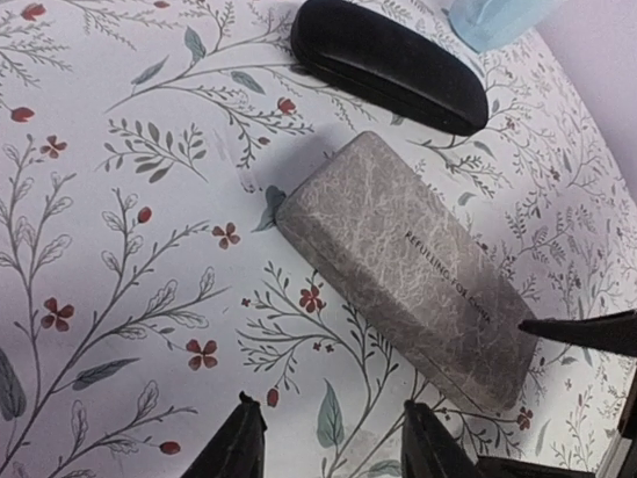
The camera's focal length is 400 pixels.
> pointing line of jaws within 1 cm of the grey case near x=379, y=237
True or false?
false
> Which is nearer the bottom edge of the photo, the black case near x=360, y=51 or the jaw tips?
The jaw tips are closer to the bottom edge than the black case near x=360, y=51.
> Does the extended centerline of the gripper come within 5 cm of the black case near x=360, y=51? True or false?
false
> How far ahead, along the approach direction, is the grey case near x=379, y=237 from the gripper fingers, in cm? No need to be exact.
Still 9 cm.
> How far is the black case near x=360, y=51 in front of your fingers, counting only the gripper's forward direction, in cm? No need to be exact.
Looks like 18 cm.
